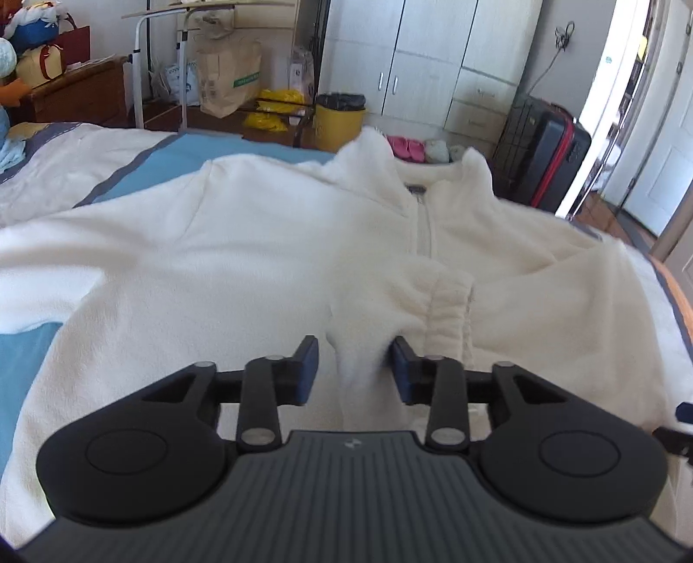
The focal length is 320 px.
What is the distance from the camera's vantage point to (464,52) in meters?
1.286

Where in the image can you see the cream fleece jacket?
(260, 260)

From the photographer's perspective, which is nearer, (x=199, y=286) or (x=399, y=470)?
(x=399, y=470)

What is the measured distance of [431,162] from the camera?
4.980ft

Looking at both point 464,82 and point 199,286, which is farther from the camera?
point 464,82

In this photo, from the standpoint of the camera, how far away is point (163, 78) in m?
1.238

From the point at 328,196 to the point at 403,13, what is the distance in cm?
146.0

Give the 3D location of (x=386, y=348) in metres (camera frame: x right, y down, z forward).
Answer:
(0.015, 0.034, 0.135)

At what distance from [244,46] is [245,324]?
1455 millimetres

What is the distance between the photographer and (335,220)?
28.6 cm

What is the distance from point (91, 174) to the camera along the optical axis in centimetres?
35.2

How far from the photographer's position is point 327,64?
1.379 meters

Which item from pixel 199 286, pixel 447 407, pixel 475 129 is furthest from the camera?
pixel 475 129

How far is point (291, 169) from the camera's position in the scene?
0.337 m

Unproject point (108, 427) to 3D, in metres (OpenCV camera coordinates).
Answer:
(-0.055, 0.036, 0.051)

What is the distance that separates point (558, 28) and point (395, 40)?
0.817m

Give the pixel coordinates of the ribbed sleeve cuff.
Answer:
(448,303)

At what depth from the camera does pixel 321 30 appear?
1.262 m

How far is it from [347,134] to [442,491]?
1410 mm
